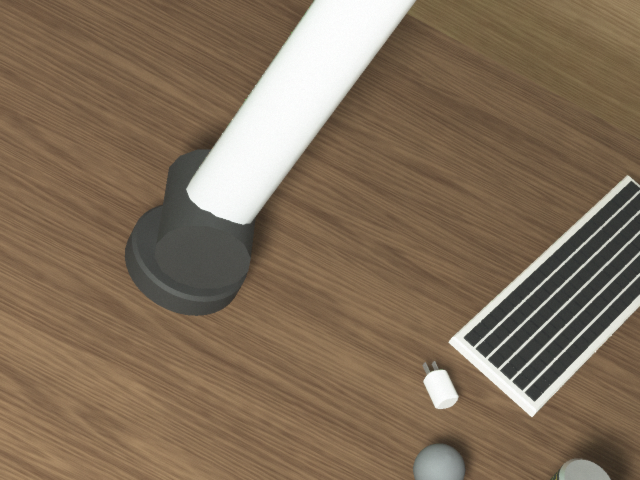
Q1. What's the camera depth reading for the plug located at (440, 387)?
A1. 7.3 feet.

Q2. What's the depth to the keyboard located at (561, 304)?
A2. 7.8 feet.

Q3. Let me check the distance from the spot at pixel (500, 198) to the plug located at (440, 387).
A3. 1.2 feet.

Q4. From where this photo was taken, how far away is the spot at pixel (137, 270)?
A4. 7.1 feet.

Q5. From the camera, how far is the spot at pixel (547, 272)?
A5. 7.9 feet.

